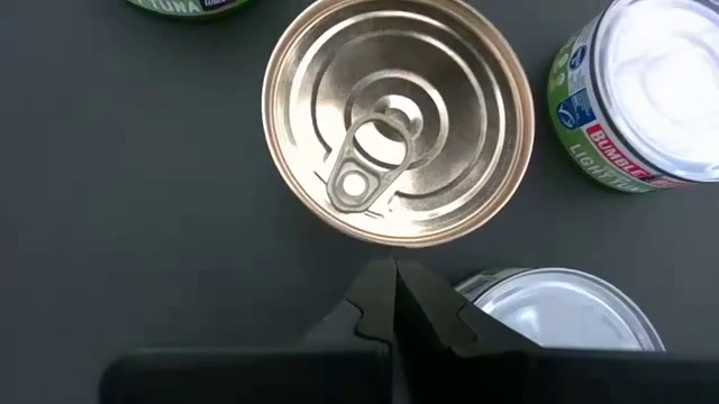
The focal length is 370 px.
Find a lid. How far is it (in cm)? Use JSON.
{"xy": [398, 117], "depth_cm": 11.9}
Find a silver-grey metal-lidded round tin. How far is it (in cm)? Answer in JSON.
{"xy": [555, 303], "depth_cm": 12.4}
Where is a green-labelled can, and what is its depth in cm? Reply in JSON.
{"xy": [635, 67], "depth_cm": 14.3}
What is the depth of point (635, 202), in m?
0.173
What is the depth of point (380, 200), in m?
0.113
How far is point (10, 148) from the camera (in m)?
0.139
